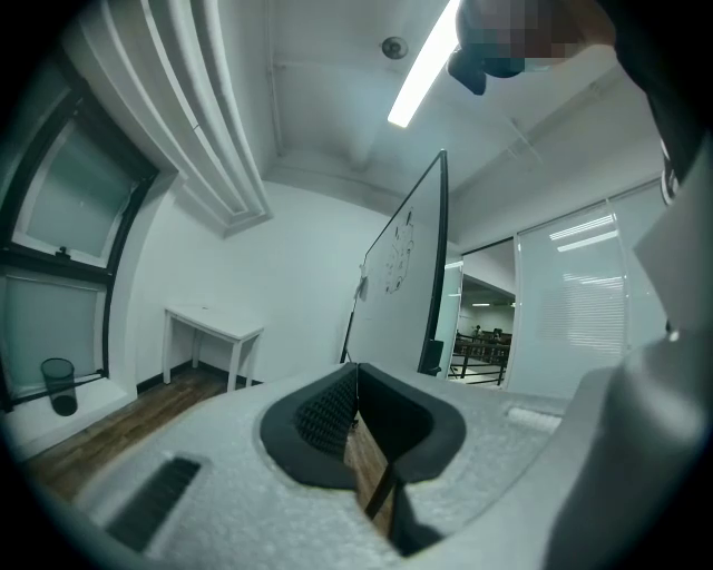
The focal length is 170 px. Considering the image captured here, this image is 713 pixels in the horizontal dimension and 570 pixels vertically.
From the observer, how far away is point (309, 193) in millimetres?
2029

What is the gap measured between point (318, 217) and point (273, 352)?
1.69m

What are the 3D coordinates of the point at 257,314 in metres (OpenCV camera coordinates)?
(-1.119, 0.365, 1.709)

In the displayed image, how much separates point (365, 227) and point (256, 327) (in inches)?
68.51

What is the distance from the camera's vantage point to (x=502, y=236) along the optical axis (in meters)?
1.70

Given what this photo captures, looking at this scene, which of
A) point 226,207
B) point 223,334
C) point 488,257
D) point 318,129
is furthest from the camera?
point 488,257

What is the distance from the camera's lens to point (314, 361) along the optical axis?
178.0cm

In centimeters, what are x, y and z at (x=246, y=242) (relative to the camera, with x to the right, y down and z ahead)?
(-132.8, -48.0, 177.6)

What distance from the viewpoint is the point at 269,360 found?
1670mm

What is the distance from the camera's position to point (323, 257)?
76.92 inches

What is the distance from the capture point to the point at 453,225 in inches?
102.24

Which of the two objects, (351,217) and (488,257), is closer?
(351,217)

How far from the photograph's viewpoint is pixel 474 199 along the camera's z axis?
2279mm

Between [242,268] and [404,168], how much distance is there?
273.5cm

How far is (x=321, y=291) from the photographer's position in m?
1.90

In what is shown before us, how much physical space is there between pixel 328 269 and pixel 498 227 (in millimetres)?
2321

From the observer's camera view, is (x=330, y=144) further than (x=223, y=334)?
Yes

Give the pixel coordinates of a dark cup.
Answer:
(59, 386)
